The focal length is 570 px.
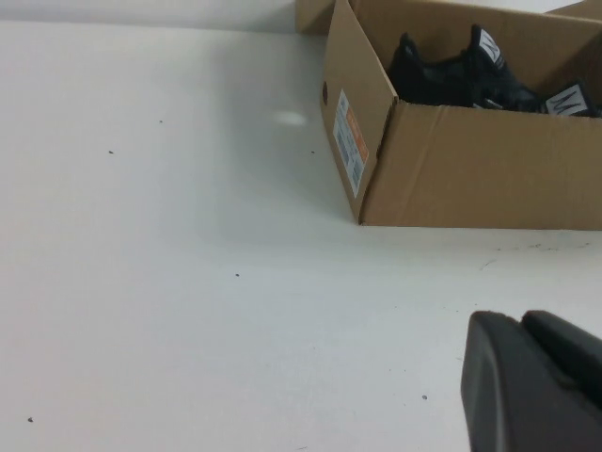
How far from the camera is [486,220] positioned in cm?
52.6

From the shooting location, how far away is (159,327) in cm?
39.0

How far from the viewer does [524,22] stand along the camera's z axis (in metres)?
0.62

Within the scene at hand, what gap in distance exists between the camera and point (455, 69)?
567mm

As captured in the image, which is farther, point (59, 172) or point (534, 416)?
point (59, 172)

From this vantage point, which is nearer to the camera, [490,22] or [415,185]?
[415,185]

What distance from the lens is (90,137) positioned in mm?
533

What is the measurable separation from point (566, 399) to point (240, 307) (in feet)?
1.14

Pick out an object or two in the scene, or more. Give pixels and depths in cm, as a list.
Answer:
- printed label (351, 141): 52.1 cm
- box (480, 169): 47.8 cm

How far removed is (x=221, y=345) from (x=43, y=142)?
0.881 feet

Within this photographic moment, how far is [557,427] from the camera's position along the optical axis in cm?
7.2

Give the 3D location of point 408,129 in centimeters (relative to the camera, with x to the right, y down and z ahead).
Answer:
(8.5, -8.4, 43.8)

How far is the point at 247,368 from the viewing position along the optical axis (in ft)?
1.24

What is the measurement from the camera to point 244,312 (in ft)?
1.35

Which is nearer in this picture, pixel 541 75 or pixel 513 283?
pixel 513 283

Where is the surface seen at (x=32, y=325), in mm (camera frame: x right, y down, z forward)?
(-173, 56, 375)

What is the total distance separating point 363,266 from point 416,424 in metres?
0.14

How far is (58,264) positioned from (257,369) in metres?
0.17
